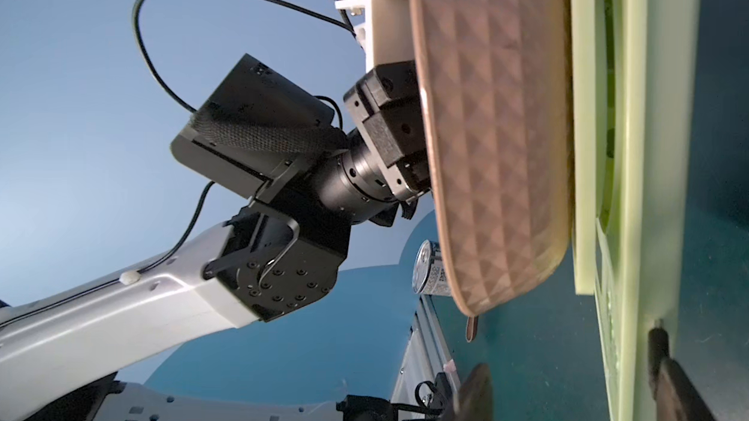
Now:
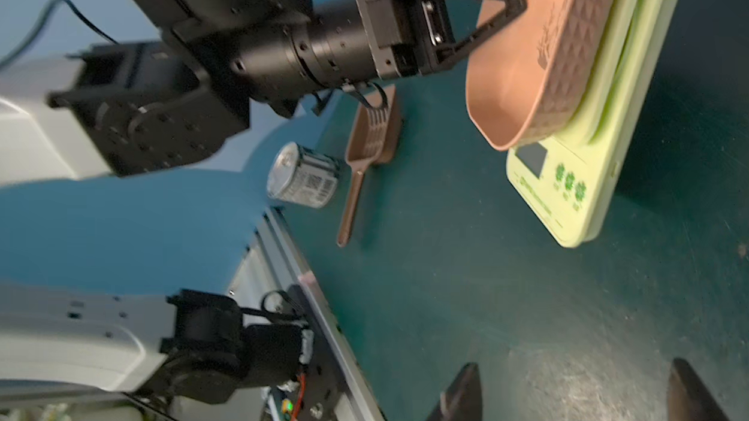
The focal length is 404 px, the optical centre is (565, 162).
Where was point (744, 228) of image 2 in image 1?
out of view
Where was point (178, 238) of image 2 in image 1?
[361, 326]
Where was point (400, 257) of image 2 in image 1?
[517, 358]
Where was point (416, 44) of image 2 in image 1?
moved
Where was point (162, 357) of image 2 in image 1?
out of view
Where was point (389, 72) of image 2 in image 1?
moved
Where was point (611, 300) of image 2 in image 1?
out of view
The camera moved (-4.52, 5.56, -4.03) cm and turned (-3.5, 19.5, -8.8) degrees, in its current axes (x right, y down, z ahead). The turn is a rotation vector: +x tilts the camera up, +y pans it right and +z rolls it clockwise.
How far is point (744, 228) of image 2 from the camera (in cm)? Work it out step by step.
Same point in image 1: out of view, so can't triangulate
Depth by eye ≈ 25.9 cm
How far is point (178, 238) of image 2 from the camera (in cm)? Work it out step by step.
Same point in image 1: (361, 326)
Lens distortion: small, but non-square pixels can throw off triangulation
Depth by eye ≈ 64.5 cm
